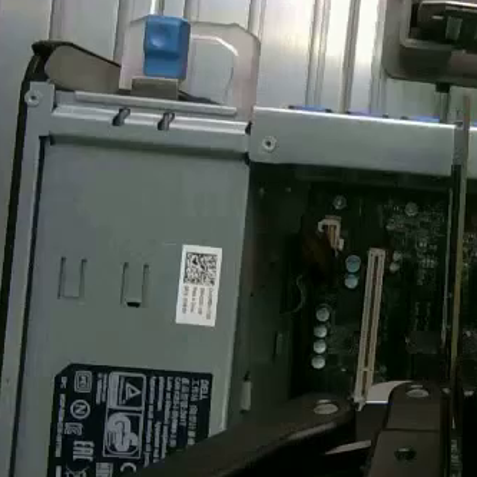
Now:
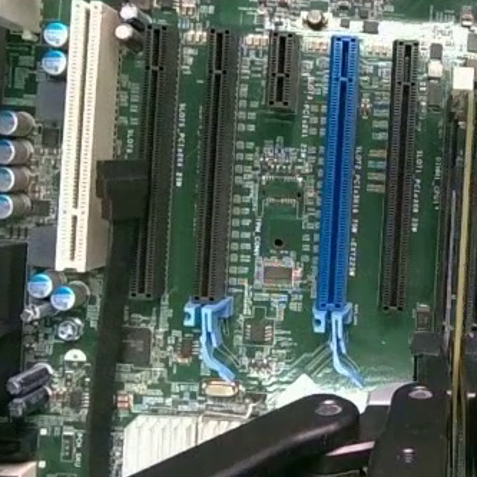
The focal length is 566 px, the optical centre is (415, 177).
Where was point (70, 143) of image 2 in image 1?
[365, 331]
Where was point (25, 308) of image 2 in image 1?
hidden
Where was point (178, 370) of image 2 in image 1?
hidden
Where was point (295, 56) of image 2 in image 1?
out of view
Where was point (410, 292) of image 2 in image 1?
out of view
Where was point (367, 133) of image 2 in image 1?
out of view
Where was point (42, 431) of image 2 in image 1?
out of view
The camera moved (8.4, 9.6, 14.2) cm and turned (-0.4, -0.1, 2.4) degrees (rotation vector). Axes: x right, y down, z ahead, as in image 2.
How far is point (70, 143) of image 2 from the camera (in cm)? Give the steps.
In image 1: (365, 331)
Lens distortion: small
Without the rotation = (365, 331) rotated by (0.4, 0.1, -2.4) degrees = (372, 329)
Disparity in x = 372 - 70 = 302 px
Pixels from centre = 372 - 415 = -43 px
Depth = (focal length × move right - pixels from centre × move ahead) / disparity = (566 × 8.4 - (-43) × 14.2) / 302 = (4754.4 - (-610.6)) / 302 = 5365 / 302 = 17.8 cm
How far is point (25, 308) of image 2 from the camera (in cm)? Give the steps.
In image 1: hidden, so can't triangulate
Depth by eye ≈ 17.8 cm
